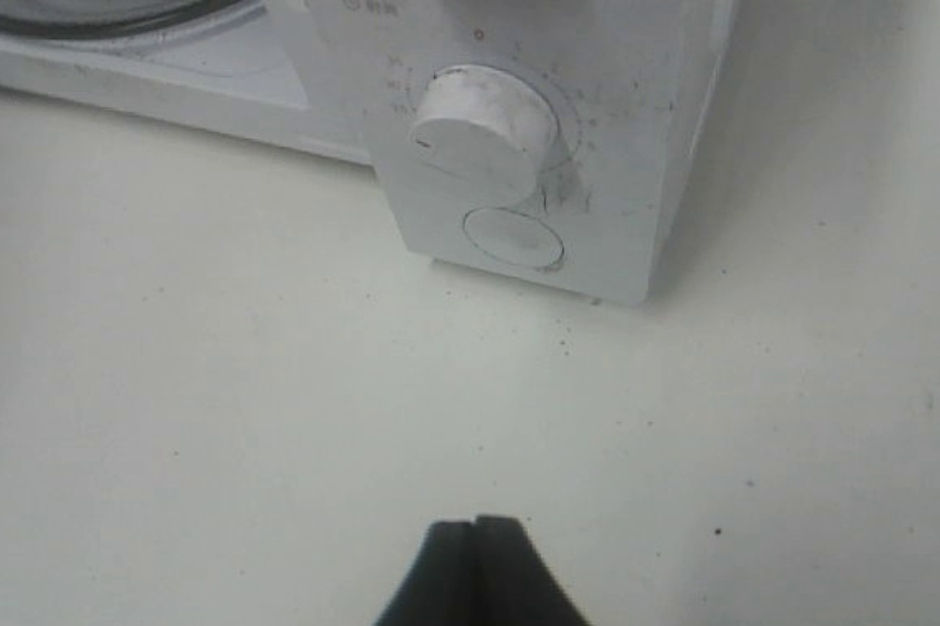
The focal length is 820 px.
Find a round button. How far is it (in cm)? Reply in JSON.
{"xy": [515, 238], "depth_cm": 27.9}
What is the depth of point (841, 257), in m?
0.313
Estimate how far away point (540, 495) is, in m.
0.293
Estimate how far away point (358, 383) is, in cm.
31.8
